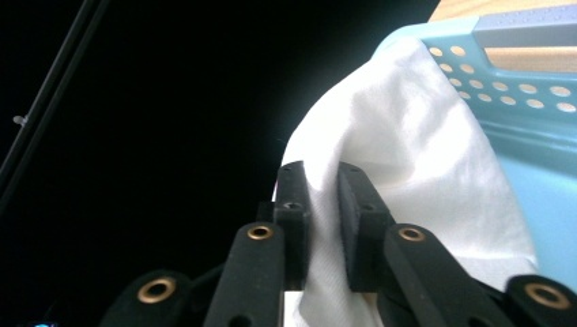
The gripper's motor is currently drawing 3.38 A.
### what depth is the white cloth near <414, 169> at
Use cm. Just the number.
13.1

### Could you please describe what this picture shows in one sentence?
A black robotic gripper pinches a white cloth beside a light blue plastic basket, with a dark area on the left.

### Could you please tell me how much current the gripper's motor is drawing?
The gripper's motor is drawing 3.38 A.

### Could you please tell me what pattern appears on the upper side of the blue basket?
Rows of round holes

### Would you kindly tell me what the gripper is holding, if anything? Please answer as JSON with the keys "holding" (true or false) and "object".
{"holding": true, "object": "white cloth"}

